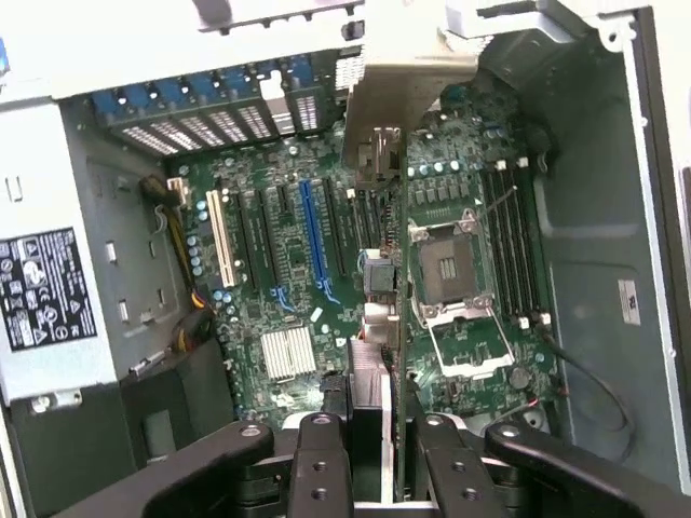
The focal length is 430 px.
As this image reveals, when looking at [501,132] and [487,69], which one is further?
[501,132]

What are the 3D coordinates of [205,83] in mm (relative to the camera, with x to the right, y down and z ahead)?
(-86, -112, 263)

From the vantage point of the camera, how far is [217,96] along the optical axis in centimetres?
27.4

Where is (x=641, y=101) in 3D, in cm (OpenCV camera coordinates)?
(17.2, -9.4, 24.2)

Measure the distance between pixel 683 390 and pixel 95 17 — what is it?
21.45 inches

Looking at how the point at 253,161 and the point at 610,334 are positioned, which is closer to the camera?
the point at 610,334

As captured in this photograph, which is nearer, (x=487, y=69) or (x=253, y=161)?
(x=487, y=69)

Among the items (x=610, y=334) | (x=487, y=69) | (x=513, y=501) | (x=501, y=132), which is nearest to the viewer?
(x=513, y=501)

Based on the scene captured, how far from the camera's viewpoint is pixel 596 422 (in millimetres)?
355

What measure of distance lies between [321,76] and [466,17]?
0.095 metres

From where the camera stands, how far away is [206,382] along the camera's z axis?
1.061 ft

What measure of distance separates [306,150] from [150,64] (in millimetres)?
169

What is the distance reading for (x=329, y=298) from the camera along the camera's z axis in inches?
14.85

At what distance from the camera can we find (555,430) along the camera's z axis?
41.9 cm

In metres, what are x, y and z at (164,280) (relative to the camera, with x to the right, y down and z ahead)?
(-0.145, 0.013, 0.342)

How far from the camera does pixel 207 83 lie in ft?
0.863

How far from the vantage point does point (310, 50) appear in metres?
0.234

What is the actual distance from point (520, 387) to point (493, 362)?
0.070 metres

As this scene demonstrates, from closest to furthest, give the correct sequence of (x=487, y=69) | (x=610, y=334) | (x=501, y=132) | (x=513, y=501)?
(x=513, y=501), (x=610, y=334), (x=487, y=69), (x=501, y=132)

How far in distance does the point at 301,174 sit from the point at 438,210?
0.424 ft

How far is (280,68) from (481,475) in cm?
26.4

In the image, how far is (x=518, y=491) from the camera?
0.315ft

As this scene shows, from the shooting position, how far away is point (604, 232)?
0.987 feet
